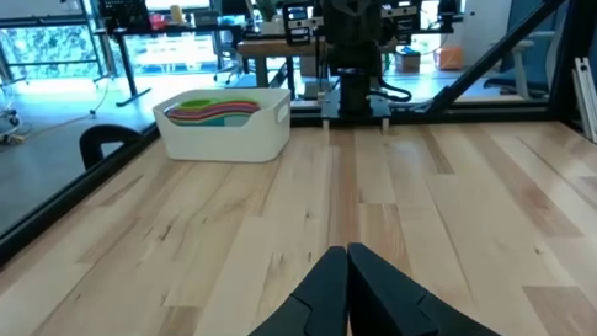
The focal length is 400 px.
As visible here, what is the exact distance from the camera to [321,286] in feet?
0.252

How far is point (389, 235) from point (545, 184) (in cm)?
24.1

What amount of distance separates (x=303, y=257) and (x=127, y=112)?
3.616 meters

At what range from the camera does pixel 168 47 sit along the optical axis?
13.192ft

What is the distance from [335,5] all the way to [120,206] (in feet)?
1.246

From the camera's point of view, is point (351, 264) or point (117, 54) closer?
point (351, 264)

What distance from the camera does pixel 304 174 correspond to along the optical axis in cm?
56.9

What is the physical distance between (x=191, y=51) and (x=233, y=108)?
3.627m

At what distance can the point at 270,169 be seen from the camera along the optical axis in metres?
0.597

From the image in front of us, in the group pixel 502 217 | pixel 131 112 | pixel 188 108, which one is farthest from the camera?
pixel 131 112

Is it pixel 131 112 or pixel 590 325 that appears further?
pixel 131 112

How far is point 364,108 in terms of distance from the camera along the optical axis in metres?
0.740

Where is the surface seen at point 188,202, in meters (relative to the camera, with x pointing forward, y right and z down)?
(0.510, -0.140, 0.045)

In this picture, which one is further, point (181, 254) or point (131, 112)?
point (131, 112)

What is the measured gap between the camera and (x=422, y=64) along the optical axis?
165.60 inches

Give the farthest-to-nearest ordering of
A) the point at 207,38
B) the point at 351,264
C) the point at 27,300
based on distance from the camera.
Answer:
the point at 207,38 → the point at 27,300 → the point at 351,264

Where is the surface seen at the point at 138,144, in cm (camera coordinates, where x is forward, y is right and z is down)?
(71.6, -28.4, -4.1)

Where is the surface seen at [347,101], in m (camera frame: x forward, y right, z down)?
(0.740, 0.090, -0.121)

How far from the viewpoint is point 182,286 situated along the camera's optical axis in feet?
1.170

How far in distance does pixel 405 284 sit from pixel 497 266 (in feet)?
1.073

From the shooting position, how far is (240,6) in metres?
3.393

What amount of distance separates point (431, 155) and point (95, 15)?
4323mm

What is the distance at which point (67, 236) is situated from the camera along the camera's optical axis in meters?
0.450
